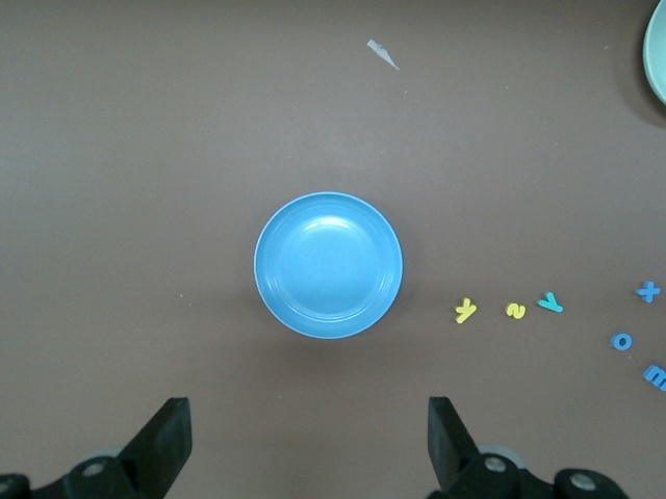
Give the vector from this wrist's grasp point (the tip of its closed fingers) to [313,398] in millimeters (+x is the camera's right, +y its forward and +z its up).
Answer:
(-22, 418, -147)

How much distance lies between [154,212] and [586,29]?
0.63m

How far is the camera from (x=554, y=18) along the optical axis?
0.53m

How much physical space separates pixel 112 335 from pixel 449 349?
0.48m

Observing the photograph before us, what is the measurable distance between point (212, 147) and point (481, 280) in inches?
16.25

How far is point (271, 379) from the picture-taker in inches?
22.82

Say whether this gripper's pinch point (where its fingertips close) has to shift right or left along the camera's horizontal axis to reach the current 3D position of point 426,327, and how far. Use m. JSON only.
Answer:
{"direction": "right", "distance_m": 0.138}

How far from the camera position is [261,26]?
0.53 m

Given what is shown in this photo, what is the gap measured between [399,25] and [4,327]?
0.69m

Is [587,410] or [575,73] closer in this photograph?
[575,73]

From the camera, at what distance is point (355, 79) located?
21.08 inches

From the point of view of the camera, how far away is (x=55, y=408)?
58.5 centimetres

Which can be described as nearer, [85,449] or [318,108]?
[318,108]

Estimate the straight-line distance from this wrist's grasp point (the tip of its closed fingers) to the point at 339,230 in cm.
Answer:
39.9

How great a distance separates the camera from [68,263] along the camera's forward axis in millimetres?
563

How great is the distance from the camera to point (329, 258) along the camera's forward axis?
55.5 cm

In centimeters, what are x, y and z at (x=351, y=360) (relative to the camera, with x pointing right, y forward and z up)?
(2.1, 57.6, -15.2)

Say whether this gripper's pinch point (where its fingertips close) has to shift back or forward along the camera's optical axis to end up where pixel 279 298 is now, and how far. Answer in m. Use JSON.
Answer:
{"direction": "forward", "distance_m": 0.389}

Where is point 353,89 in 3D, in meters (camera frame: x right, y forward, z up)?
(0.023, 0.537, 0.219)

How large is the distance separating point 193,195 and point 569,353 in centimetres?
57.7

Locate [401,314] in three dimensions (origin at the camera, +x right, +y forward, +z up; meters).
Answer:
(0.091, 0.569, -0.085)

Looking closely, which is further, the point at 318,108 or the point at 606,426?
the point at 606,426

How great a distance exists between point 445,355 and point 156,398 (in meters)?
0.42

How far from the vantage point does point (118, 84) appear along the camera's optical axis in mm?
537

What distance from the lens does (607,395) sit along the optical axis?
58.0cm
